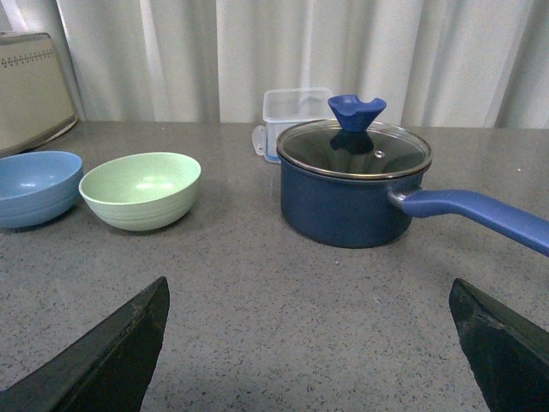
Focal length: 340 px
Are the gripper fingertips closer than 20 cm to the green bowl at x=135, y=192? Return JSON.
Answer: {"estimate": false}
